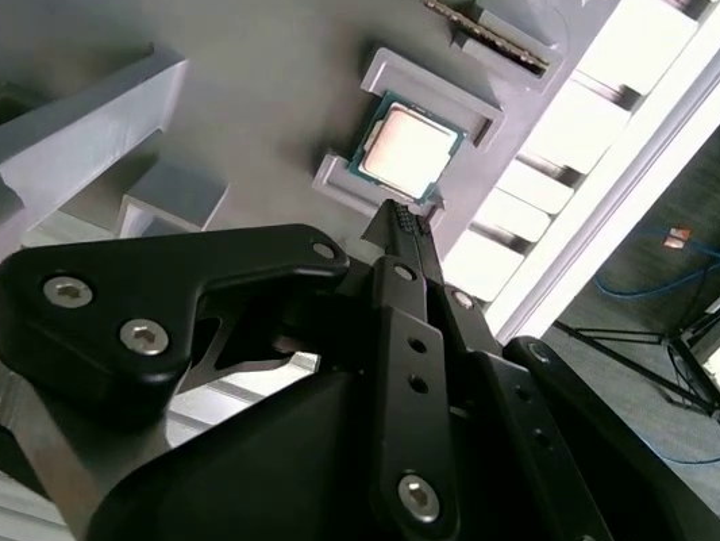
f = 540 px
The depth of the spot at column 704, row 27 is 21 cm.
As far as I can tell, the spot at column 35, row 334 is 7 cm from the camera.
Between the spot at column 445, row 415 and the cpu located at column 411, row 144, the greater distance from the camera belongs to the cpu located at column 411, row 144.
